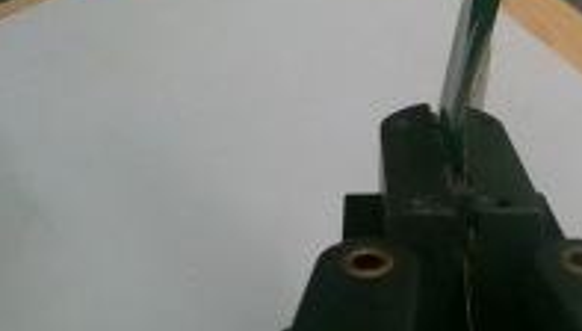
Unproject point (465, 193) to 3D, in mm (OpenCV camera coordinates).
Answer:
(23, 4, 83)

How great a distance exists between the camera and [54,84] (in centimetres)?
44.5

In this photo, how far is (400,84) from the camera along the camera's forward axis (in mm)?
415

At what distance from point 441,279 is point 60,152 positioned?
36.9 cm

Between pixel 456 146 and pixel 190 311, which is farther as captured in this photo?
pixel 190 311

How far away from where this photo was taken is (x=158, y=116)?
0.421 meters

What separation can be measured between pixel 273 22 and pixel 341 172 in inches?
5.33

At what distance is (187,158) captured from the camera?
402mm

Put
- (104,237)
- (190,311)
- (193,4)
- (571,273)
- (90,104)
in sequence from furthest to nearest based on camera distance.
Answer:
1. (193,4)
2. (90,104)
3. (104,237)
4. (190,311)
5. (571,273)

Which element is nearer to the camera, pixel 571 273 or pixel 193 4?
pixel 571 273

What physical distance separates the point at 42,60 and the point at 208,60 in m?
0.112

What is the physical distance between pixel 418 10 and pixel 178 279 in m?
0.245

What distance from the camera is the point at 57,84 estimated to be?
44.4cm

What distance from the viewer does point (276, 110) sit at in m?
0.414

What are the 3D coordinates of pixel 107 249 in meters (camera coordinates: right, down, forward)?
(-0.099, 0.046, 0.375)

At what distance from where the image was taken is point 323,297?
6.8 cm

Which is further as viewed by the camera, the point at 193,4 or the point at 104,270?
the point at 193,4

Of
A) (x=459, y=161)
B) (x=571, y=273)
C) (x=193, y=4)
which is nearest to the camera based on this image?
(x=571, y=273)

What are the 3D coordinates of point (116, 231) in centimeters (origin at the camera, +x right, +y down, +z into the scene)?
(-9.6, 3.7, 38.0)

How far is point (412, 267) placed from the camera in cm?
7.1

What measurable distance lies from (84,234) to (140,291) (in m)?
0.051

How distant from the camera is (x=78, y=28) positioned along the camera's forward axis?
47.1 centimetres

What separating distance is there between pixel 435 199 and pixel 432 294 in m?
0.012
